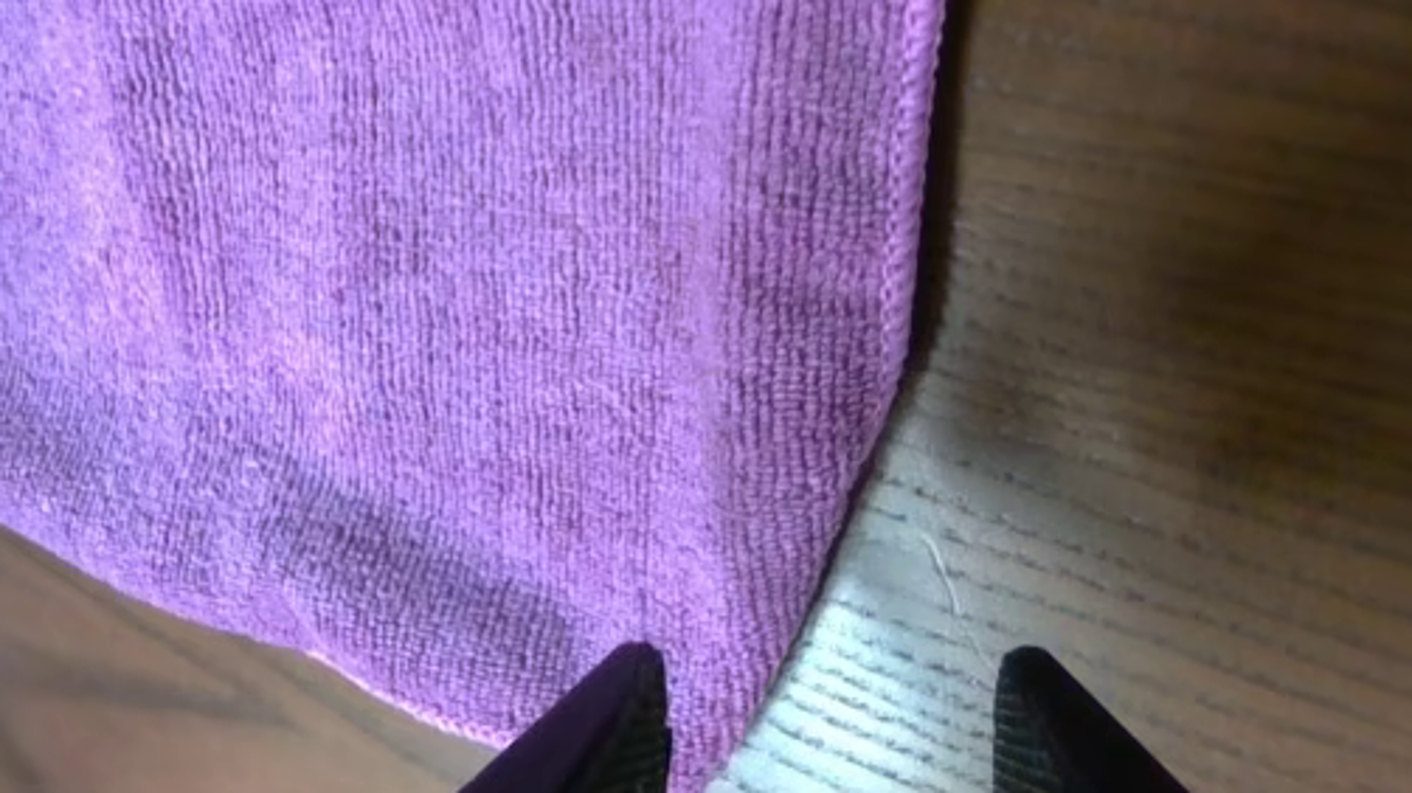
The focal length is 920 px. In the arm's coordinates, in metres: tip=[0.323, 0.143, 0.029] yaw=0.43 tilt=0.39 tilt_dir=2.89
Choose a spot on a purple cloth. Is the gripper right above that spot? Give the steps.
Purple cloth: at (431, 161)
Going straight down, the gripper lands at: (914, 573)
Gap right in the picture: about -0.073 m
Gap up in the picture: about 0.059 m
Picture right, in the arm's axes = (cos(yaw), sin(yaw)) = (cos(0.43), sin(0.43)) = (0.909, 0.417)
Picture up, in the arm's axes = (-sin(yaw), cos(yaw)) = (-0.417, 0.909)
Move = gap right * picture right + gap up * picture up = -0.073 * (0.909, 0.417) + 0.059 * (-0.417, 0.909) = (-0.091, 0.023) m
Target = tip + move = (0.323, 0.143) + (-0.091, 0.023) = (0.232, 0.166) m
Distance to move = sqrt((-0.091)^2 + 0.023^2) = 0.094 m
Lined up (within 0.02 m)? 0.094 >= 0.02, so no
